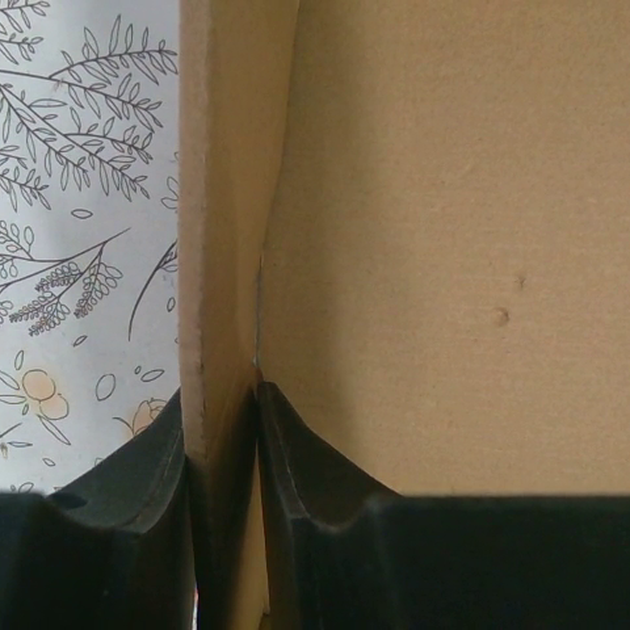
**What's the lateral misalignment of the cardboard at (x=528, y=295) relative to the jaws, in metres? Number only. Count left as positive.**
-0.068

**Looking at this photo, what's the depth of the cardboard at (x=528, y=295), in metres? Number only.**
0.130

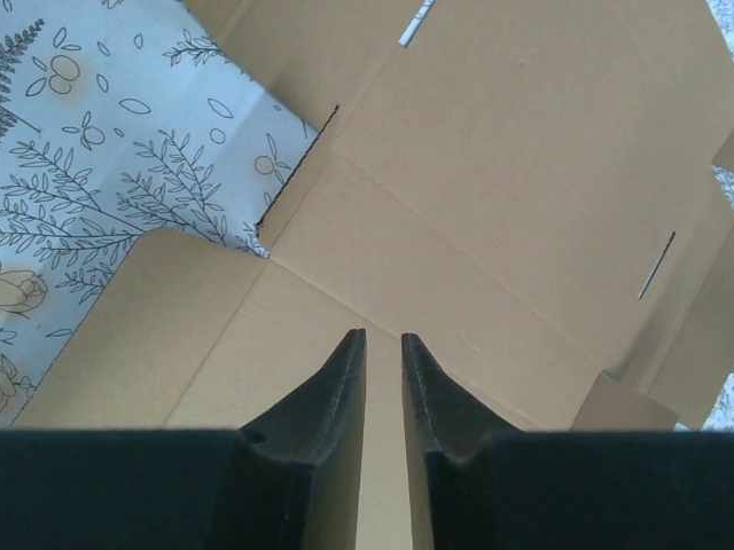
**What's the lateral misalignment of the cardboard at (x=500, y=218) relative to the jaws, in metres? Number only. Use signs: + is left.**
-0.064

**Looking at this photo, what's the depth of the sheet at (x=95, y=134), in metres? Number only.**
0.186

